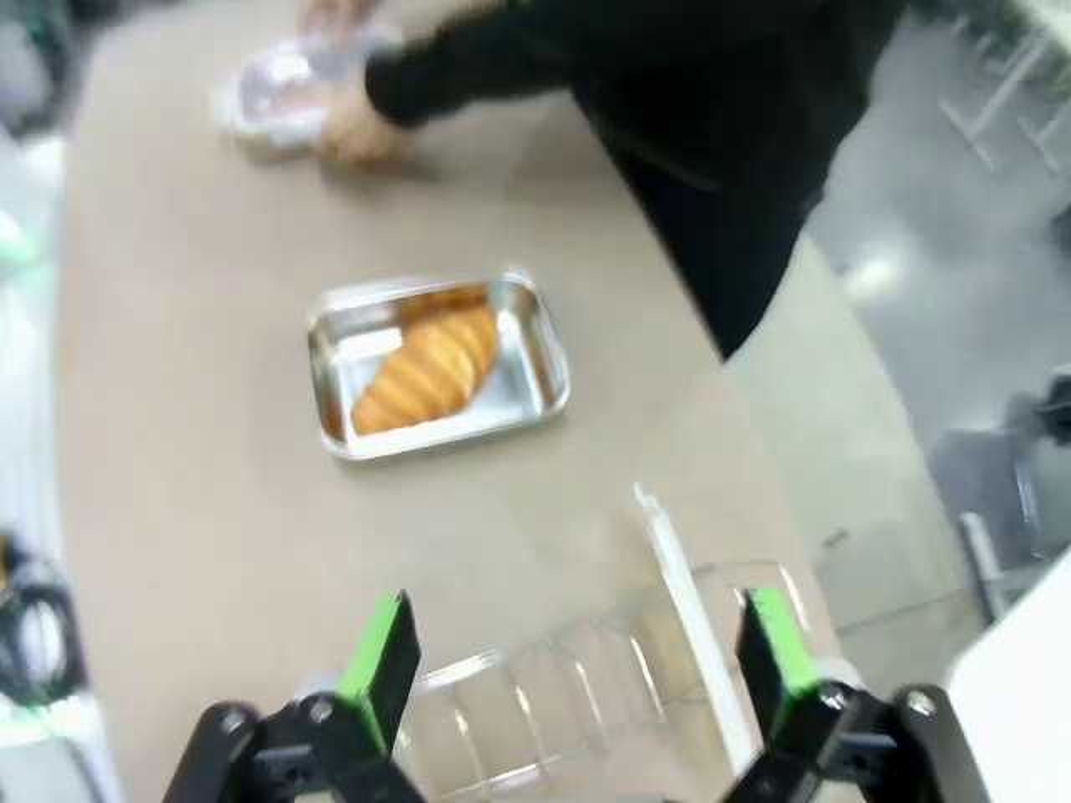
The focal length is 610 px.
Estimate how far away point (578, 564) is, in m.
0.444
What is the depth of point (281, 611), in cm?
40.1
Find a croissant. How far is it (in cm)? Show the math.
Position in the image: (432, 375)
Edges: (368, 385), (496, 351)
Span in pixels = sqrt((496 - 368)^2 + (385 - 351)^2) = 132 px
Physical span ≈ 10.4 cm
Distance from the camera = focal length * physical span / span in pixels = 610 * 10.4 / 132 = 48.1 cm
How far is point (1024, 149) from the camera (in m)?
2.322
